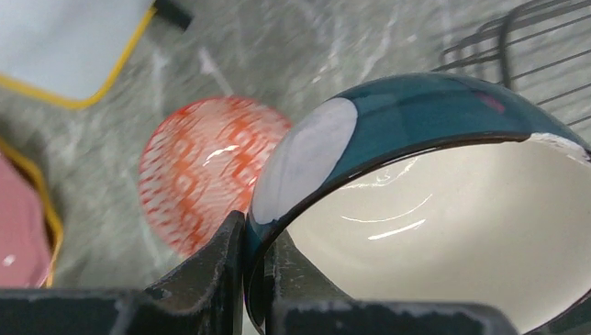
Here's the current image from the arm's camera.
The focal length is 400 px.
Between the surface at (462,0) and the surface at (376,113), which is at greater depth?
The surface at (462,0).
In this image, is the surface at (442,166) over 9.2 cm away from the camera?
Yes.
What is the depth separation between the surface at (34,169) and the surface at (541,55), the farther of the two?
10.5 cm.
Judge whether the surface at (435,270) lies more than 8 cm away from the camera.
Yes.
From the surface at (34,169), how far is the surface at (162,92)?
11.1 cm.
